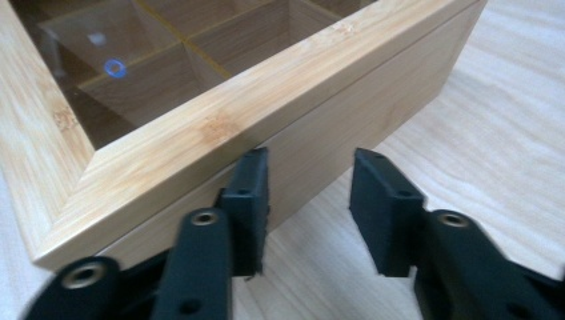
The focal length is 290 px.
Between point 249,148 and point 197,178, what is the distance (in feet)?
0.06

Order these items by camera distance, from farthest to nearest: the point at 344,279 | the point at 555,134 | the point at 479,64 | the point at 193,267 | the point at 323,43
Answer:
the point at 479,64 → the point at 555,134 → the point at 344,279 → the point at 323,43 → the point at 193,267

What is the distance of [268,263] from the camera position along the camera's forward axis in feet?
0.49

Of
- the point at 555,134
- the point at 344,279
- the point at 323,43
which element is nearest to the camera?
the point at 323,43

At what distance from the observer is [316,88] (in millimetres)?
90

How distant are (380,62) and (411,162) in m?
0.10

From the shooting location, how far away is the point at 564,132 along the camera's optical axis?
19.2 cm

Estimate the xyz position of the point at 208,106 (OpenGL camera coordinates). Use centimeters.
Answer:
(-2.1, 1.6, -8.4)

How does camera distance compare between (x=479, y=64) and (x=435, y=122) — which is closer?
(x=435, y=122)

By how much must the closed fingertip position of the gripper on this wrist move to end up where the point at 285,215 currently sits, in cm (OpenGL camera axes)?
(-0.7, -2.4, -4.7)

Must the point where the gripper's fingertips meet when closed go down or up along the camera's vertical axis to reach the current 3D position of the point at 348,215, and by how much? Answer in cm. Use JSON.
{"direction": "down", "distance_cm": 2.5}

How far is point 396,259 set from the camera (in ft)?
0.25

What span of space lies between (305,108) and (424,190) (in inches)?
4.54

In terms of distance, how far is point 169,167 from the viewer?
0.238 feet

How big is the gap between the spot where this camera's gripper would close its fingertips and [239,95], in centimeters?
4.2

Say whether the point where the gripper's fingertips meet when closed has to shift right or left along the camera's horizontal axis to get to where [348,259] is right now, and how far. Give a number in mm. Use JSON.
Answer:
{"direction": "right", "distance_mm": 26}

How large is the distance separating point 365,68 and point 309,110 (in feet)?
0.09

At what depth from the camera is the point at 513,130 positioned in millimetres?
195

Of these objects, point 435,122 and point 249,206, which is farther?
point 435,122

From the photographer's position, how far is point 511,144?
188 mm

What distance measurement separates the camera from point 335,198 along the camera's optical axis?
17.2 centimetres

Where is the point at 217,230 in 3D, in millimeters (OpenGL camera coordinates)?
(-14, -15, -62)

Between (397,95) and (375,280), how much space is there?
0.326 ft

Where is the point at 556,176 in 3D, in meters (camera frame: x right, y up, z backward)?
(0.165, -0.010, -0.173)

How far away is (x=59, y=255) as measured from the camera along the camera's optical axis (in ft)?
0.21

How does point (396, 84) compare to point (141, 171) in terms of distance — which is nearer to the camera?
point (141, 171)

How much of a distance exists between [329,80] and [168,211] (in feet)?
0.20
